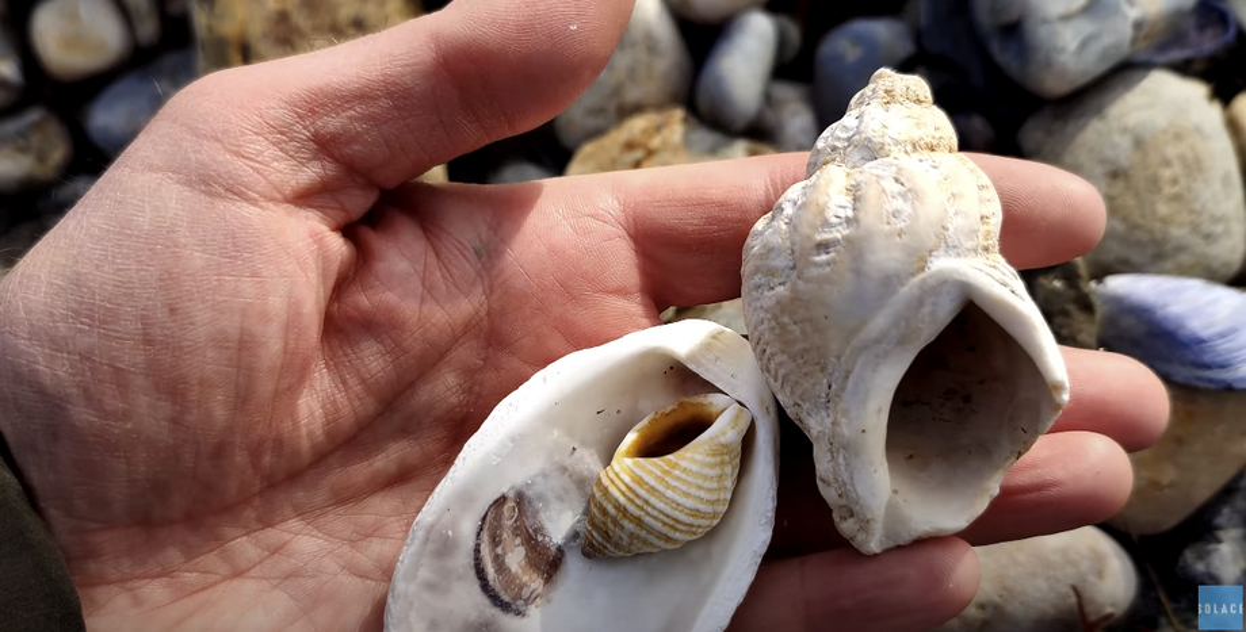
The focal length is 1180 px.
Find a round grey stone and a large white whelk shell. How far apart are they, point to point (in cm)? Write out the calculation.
Round grey stone: at (738, 72), depth ≈ 29.2 cm
Large white whelk shell: at (901, 321), depth ≈ 14.6 cm
Gap across the image ≈ 6.1 cm
Depth gap = 29.2 − 14.6 = 14.6 cm
Straight-line distance = √(gap across the image² + depth gap²) = √(6.1² + 14.6²) = 15.8 cm
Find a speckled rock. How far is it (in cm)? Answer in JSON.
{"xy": [658, 145], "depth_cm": 28.7}
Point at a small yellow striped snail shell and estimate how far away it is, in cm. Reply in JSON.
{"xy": [668, 478], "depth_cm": 16.5}
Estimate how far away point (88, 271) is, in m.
0.170
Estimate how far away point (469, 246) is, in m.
0.192
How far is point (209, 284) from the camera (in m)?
0.172
